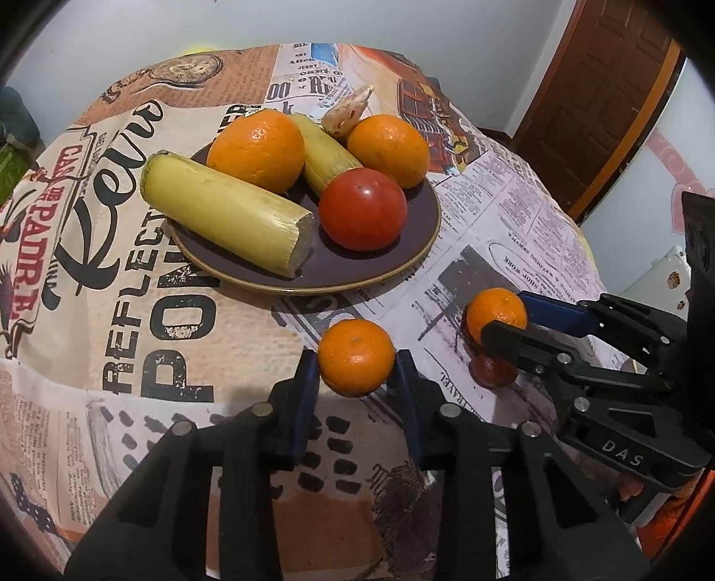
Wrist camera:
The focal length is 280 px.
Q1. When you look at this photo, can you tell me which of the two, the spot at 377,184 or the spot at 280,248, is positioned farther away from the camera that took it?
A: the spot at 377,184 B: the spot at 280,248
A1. A

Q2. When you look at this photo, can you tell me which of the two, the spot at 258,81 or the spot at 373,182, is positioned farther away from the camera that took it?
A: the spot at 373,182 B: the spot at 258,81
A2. B

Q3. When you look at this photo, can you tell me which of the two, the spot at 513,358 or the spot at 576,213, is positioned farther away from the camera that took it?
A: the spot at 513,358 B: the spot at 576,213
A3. B

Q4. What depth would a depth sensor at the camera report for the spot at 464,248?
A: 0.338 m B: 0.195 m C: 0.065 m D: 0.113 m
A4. B

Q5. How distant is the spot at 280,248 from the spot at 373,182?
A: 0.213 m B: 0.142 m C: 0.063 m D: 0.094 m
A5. C

